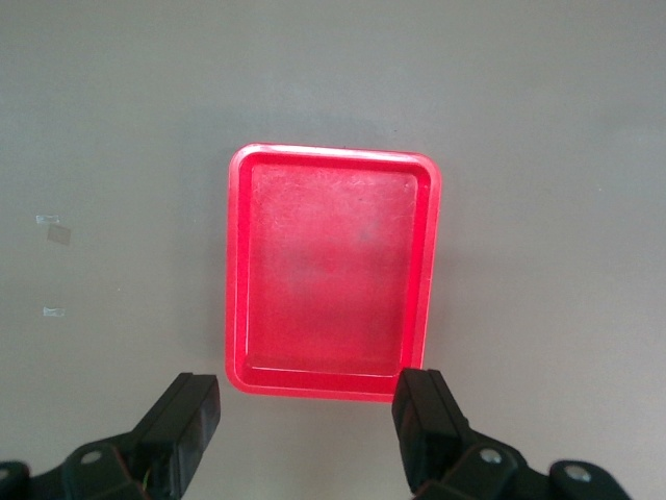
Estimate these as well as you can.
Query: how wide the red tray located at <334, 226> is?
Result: 261mm.
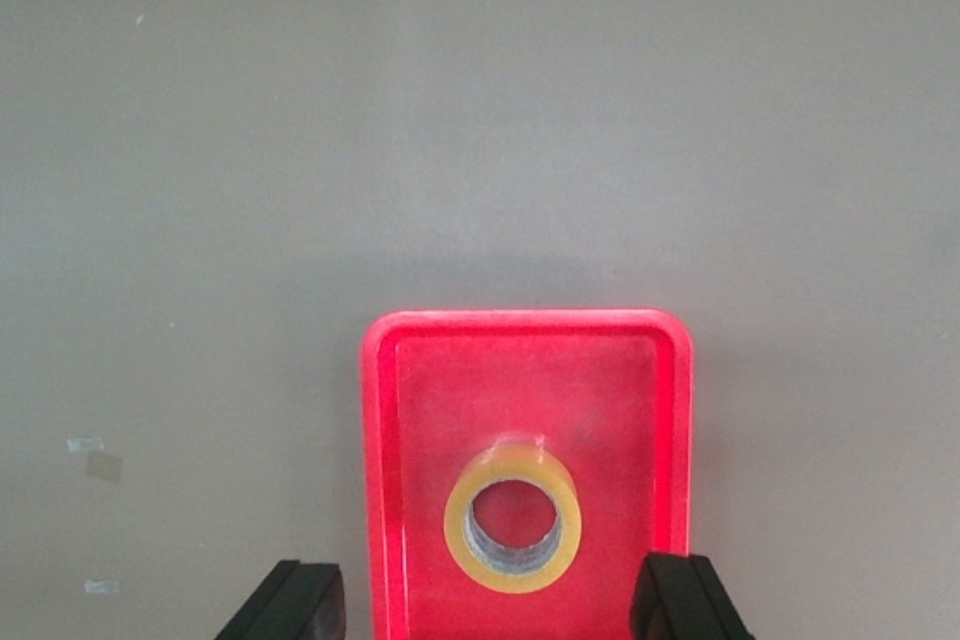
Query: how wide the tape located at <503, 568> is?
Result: 107mm.
